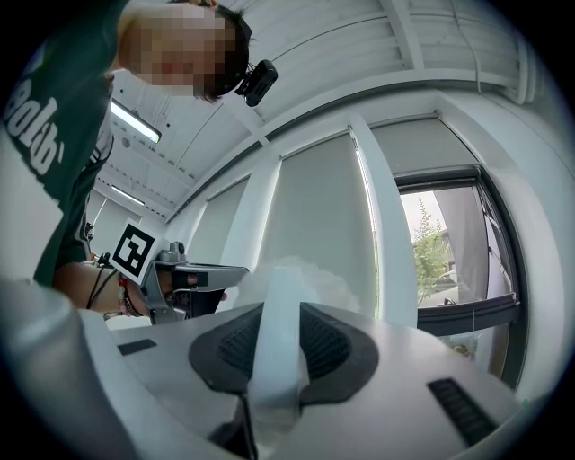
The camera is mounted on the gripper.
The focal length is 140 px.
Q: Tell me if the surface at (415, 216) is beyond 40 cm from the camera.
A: Yep
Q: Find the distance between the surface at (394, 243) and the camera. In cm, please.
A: The camera sees the surface at (394, 243) at a depth of 36.8 cm.
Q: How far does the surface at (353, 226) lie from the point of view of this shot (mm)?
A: From the lens, the surface at (353, 226) is about 652 mm away.
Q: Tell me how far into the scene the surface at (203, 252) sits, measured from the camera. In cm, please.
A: Relative to the camera, the surface at (203, 252) sits at a depth of 144.6 cm.
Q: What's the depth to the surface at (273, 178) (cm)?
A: The estimated depth of the surface at (273, 178) from the camera is 118.3 cm.
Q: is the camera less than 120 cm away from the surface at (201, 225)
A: Nope
